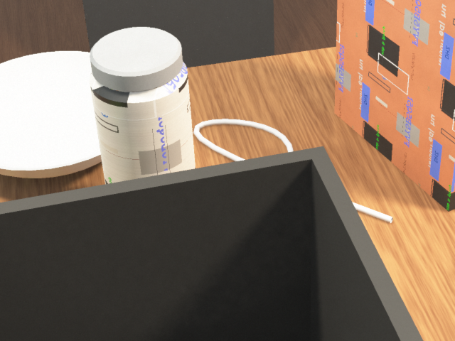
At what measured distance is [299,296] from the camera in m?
0.57

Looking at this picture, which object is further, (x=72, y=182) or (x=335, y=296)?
(x=72, y=182)

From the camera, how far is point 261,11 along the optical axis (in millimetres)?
1952

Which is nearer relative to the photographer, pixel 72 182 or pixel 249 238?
pixel 249 238

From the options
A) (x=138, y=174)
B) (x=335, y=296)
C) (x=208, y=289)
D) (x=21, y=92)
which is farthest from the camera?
(x=21, y=92)

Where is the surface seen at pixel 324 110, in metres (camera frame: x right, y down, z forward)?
(0.082, -0.051, 0.840)

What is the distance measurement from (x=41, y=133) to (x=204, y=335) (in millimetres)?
316

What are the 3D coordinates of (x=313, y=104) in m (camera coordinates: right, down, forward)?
(0.074, -0.057, 0.849)

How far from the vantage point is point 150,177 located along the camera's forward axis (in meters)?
0.51

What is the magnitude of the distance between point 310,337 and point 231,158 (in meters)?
0.23

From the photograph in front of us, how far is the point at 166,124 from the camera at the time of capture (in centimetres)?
64.2

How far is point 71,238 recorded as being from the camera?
1.664 feet

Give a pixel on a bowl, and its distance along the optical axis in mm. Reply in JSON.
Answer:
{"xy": [47, 116], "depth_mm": 845}

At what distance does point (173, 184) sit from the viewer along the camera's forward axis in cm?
50.1

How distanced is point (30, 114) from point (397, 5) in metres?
0.33

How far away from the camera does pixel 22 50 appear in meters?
2.20

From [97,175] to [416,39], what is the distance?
0.27 metres

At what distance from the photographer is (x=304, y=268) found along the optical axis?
558mm
